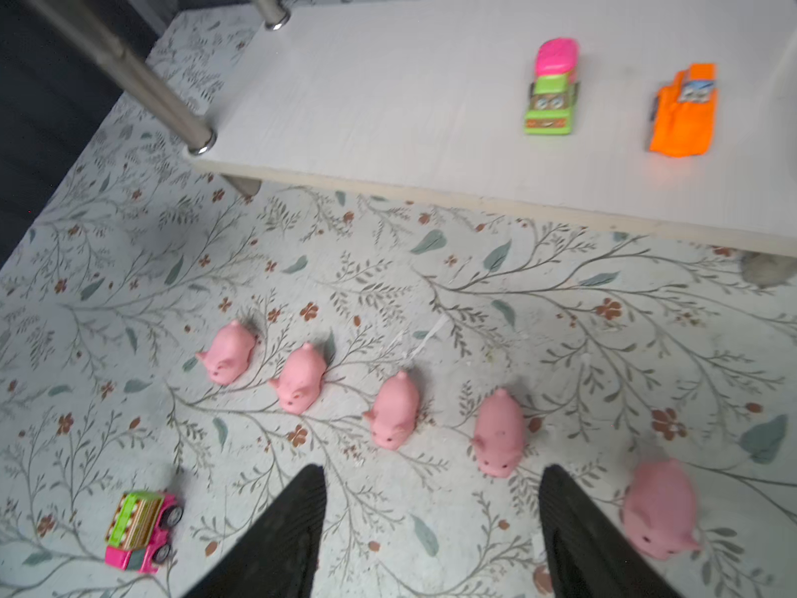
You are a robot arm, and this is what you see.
Prompt: Is the metal post at column 89, row 28 less than 800mm from the gripper's fingertips?
A) No
B) Yes
Response: B) Yes

Prompt: From the fingertips, how far forward (along the gripper axis) is the orange toy vehicle at column 684, row 110?
A) 143mm
B) 93mm
C) 220mm
D) 60mm
Response: A) 143mm

Prompt: which direction should the robot hand go, and how much, to face the orange toy vehicle at column 684, row 110 straight on
A) 141mm right; 88mm up
B) 141mm right; 88mm down
C) 141mm left; 88mm up
D) 141mm left; 88mm down
Response: A) 141mm right; 88mm up

